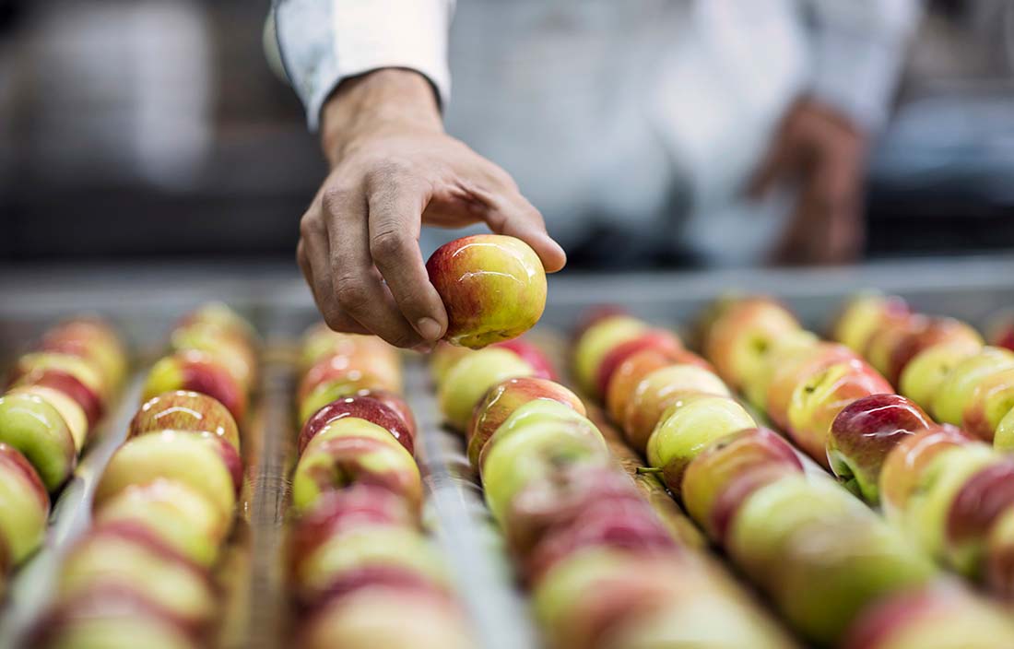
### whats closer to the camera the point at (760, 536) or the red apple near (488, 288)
point at (760, 536)

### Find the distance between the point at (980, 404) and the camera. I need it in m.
0.86

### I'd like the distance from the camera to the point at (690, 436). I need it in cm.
83

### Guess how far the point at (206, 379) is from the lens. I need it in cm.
94

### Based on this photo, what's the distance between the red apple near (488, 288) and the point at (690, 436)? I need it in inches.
6

